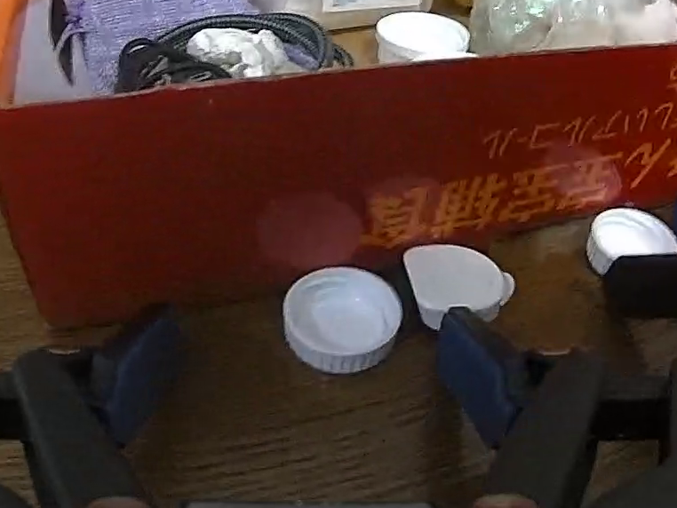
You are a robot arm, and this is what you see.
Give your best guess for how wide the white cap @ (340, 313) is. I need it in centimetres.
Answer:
2.9 cm
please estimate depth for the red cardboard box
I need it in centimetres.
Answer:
14.8 cm
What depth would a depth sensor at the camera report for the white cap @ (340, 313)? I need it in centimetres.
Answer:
16.6 cm
